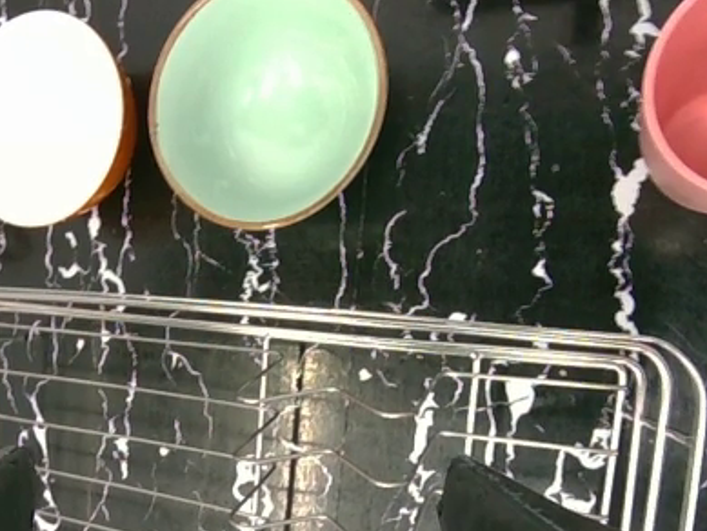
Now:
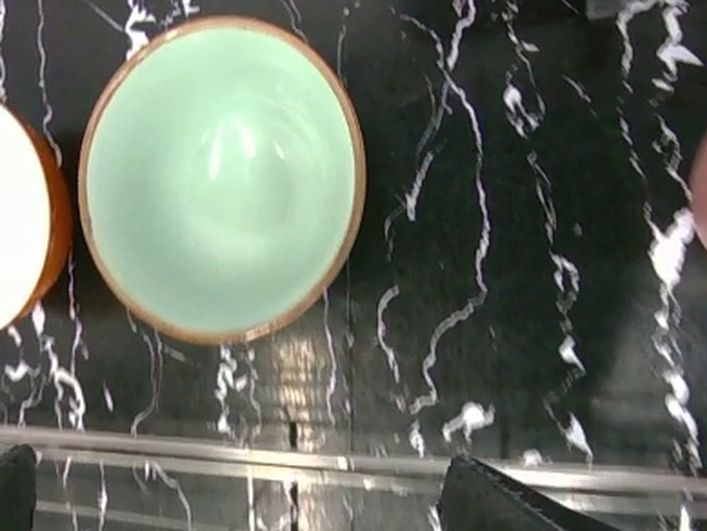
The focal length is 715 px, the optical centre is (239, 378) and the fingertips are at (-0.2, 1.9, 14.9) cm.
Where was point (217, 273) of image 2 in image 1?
[255, 177]
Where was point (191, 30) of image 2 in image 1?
out of view
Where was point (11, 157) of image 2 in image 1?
[93, 71]
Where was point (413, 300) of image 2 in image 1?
[416, 222]
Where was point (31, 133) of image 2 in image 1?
[114, 54]
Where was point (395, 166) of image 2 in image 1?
[411, 108]
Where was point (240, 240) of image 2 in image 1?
[277, 152]
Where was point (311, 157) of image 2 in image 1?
[343, 88]
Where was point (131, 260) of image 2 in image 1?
[186, 161]
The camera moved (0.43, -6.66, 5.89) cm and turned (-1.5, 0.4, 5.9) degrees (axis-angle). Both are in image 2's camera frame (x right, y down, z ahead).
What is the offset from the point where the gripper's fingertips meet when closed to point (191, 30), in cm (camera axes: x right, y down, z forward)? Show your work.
Same point in image 1: out of view, so can't triangulate
Depth by eye: about 26.6 cm
Right of the camera: about -1.8 cm
Down from the camera: about -13.1 cm
Offset = (right, down, depth) - fingertips = (-1.8, -13.1, 26.6) - (-0.2, 1.9, 14.9) = (-1.6, -15.0, 11.7) cm
Between the fingers? no
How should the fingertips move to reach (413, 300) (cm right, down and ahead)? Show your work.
Same point in image 1: (416, 222)
Lens distortion: small
Without the rotation = (416, 222) rotated by (1.5, -0.4, -5.9) degrees = (394, 185)
Shift in y = 185 - 300 = -115 px
Pixels from centre = 185 - 378 = -193 px
Depth = (focal length * move down - pixels from centre * move ahead) / shift = (715 * (-6.66) - (-193) * 5.89) / (-115) = (-4761.9 - (-1136.77)) / (-115) = -3625.13 / (-115) = 31.5 cm
Right of the camera = (x - centre x) * depth / focal length = (413 - 239) * 31.5 / 715 = 7.7 cm
Down from the camera = (y - centre y) * depth / focal length = (300 - 378) * 31.5 / 715 = -3.4 cm
Offset = (right, down, depth) - fingertips = (7.7, -3.4, 31.5) - (-0.2, 1.9, 14.9) = (7.9, -5.3, 16.6) cm
Between the fingers? no
